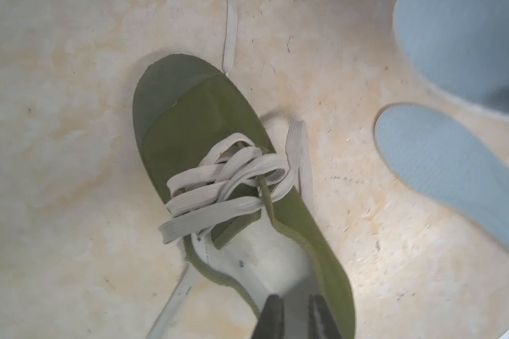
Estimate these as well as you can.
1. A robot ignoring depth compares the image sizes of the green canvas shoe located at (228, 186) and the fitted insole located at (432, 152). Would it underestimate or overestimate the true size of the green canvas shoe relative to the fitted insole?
overestimate
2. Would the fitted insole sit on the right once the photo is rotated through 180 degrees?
no
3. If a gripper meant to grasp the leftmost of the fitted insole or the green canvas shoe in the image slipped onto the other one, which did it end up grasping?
the fitted insole
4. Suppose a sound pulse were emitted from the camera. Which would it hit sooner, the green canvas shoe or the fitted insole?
the green canvas shoe
